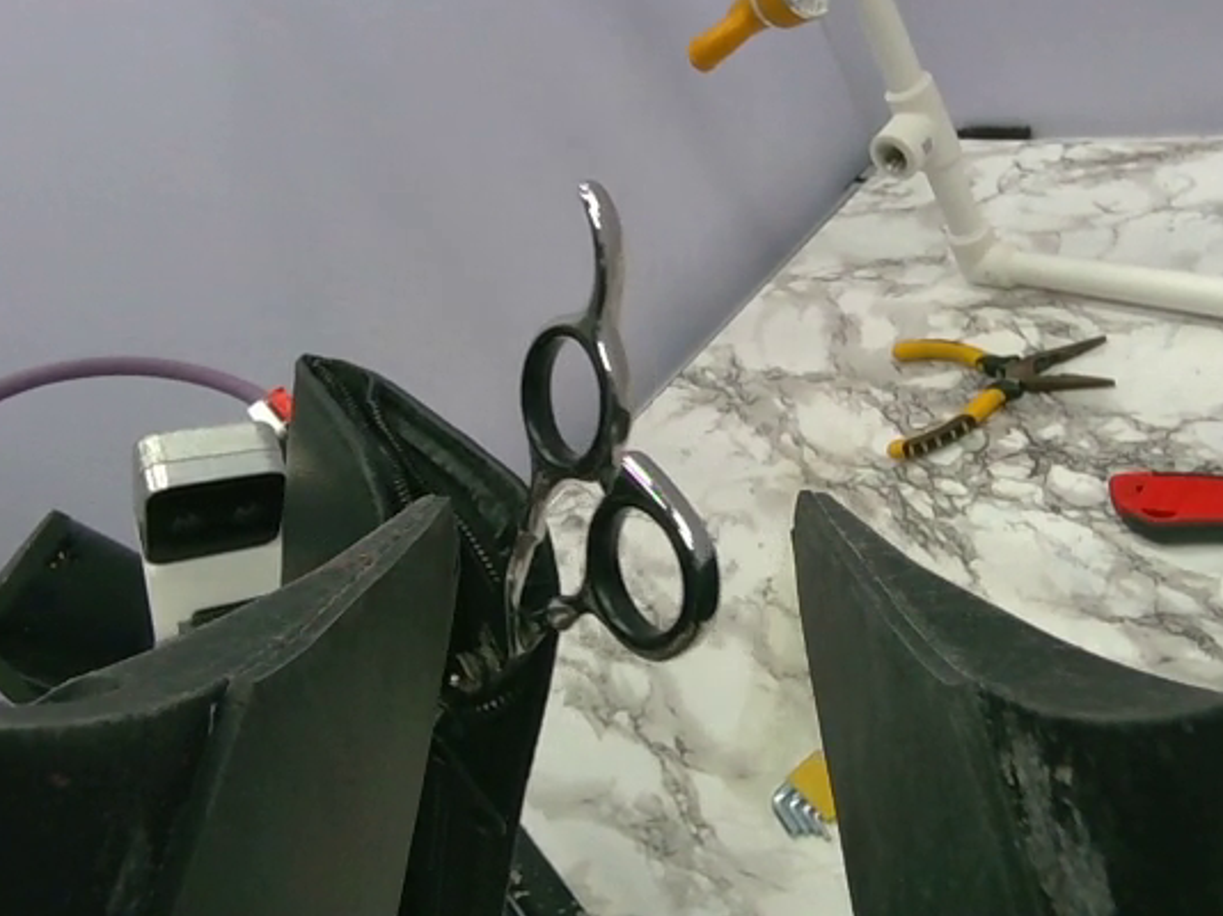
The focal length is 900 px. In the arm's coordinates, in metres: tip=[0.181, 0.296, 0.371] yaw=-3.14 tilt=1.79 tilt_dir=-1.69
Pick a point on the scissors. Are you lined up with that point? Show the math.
Scissors: at (635, 486)
Spot straight below the gripper: (622, 517)
Gap right in the picture ≈ 0.010 m
Gap up in the picture ≈ -0.010 m (measured parallel to the ground, though from here the point appears above the landing spot)
Picture right, in the arm's axes = (cos(yaw), sin(yaw)) = (cos(-3.14), sin(-3.14)) = (-1.000, -0.002)
Picture up, in the arm's axes = (-sin(yaw), cos(yaw)) = (0.002, -1.000)
Move = gap right · picture right + gap up · picture up = 0.010 · (-1.000, -0.002) + (-0.010) · (0.002, -1.000) = (-0.010, 0.010) m
Goal = tip + move = (0.181, 0.296) + (-0.010, 0.010) = (0.171, 0.306) m
Length of the move = √((-0.010)² + 0.010²) = 0.014 m
Lined up (within 0.02 m)? 0.014 < 0.02, so yes
